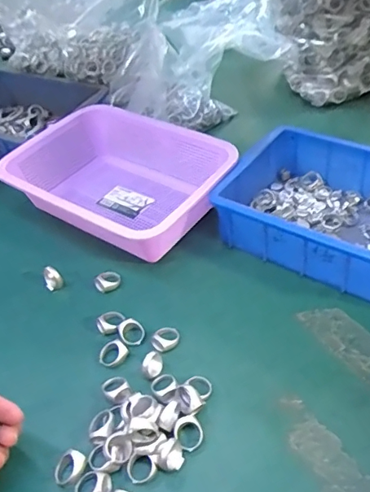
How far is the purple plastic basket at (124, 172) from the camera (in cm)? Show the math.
Edges: (41, 132), (205, 215)
Physical size ~ 23.8 cm
Apparent size = sqrt((205 - 41)**2 + (215 - 132)**2) = 184 px
Focal length ~ 480 px
Distance = focal length * physical size / apparent size = 480 * 23.8 / 184 = 62.1 cm
